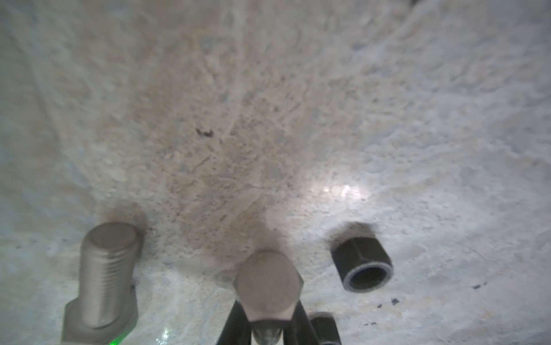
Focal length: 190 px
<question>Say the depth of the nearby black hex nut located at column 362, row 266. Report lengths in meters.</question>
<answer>approx. 0.073 m</answer>
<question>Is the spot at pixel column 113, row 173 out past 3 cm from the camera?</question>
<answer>yes</answer>
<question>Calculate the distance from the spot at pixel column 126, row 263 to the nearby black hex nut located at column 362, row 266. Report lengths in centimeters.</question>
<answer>approx. 8.6 cm</answer>
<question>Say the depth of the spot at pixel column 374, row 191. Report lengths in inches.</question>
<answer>approx. 2.8 in</answer>
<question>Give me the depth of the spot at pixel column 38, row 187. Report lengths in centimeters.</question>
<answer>approx. 6.2 cm</answer>
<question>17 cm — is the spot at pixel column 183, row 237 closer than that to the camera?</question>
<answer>yes</answer>
